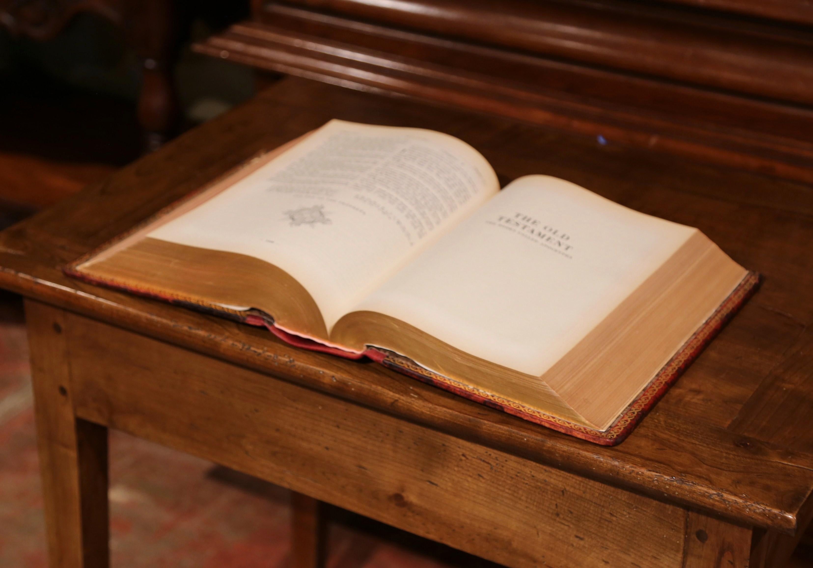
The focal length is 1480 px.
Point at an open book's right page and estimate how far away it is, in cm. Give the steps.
Location: (564, 292)
Opposite edges: (369, 296), (723, 299)
Size in the image = √((723 - 369)² + (299 - 296)²) = 354 px
True size ≈ 26.6 cm
Depth = focal length · true size / size in the image = 1480 · 26.6 / 354 = 111.2 cm
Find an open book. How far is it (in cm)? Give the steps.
Location: (441, 271)
Opposite edges: (71, 266), (719, 325)
Size in the image = √((719 - 71)² + (325 - 266)²) = 651 px
True size ≈ 49.8 cm
Depth = focal length · true size / size in the image = 1480 · 49.8 / 651 = 113.2 cm
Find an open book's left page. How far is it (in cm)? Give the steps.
Location: (311, 224)
Opposite edges: (80, 270), (490, 169)
Size in the image = √((490 - 80)² + (270 - 169)²) = 422 px
True size ≈ 33.4 cm
Depth = focal length · true size / size in the image = 1480 · 33.4 / 422 = 117.1 cm
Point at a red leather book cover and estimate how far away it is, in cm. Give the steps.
Location: (469, 390)
Opposite edges: (69, 273), (679, 375)
Size in the image = √((679 - 69)² + (375 - 273)²) = 618 px
True size ≈ 44.5 cm
Depth = focal length · true size / size in the image = 1480 · 44.5 / 618 = 106.6 cm
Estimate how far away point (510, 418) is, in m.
1.03
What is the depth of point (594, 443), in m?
1.01
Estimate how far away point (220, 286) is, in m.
1.12
